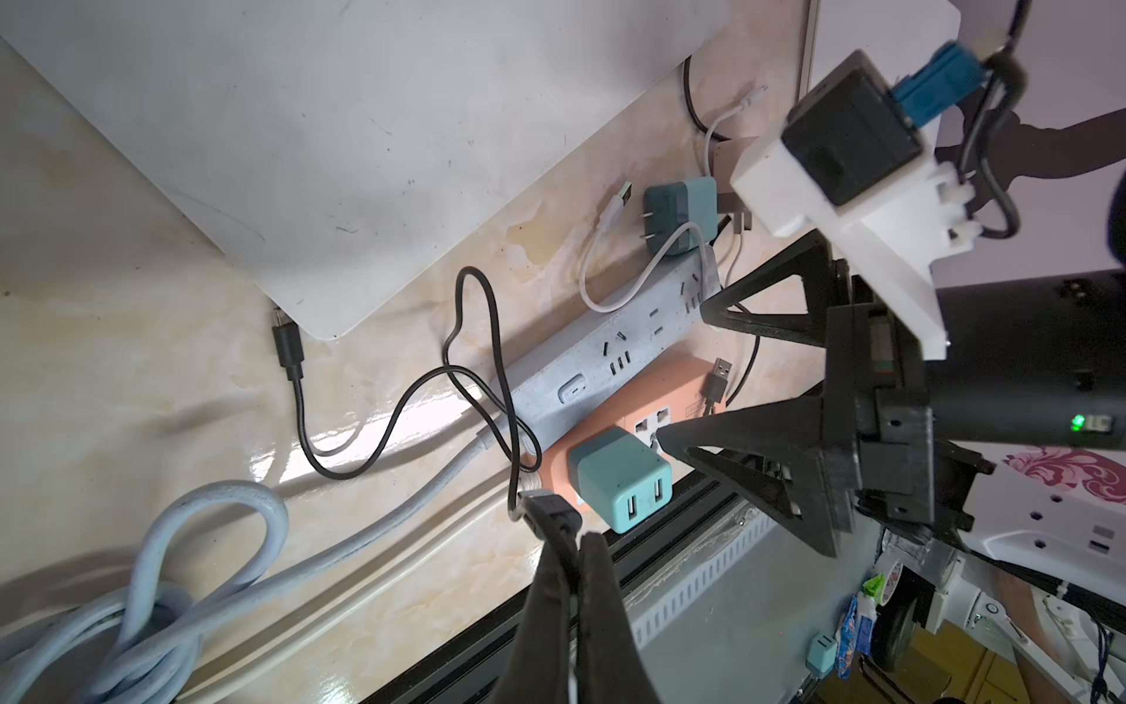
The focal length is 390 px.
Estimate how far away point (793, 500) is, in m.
0.151
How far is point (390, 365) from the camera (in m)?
0.192
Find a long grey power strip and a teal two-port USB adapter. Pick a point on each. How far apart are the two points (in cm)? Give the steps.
Long grey power strip: pixel (584, 365), depth ~ 22.6 cm
Teal two-port USB adapter: pixel (621, 481), depth ~ 20.3 cm
Offset across the image ~ 5.8 cm
Depth offset = 22.6 - 20.3 = 2.3 cm
Total distance = sqrt(offset across the image**2 + depth offset**2) = sqrt(5.8**2 + 2.3**2) = 6.2 cm
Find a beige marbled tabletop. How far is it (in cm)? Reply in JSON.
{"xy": [121, 378], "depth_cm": 14.1}
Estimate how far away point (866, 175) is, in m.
0.117
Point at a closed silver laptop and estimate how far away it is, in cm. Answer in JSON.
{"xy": [365, 153], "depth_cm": 15.7}
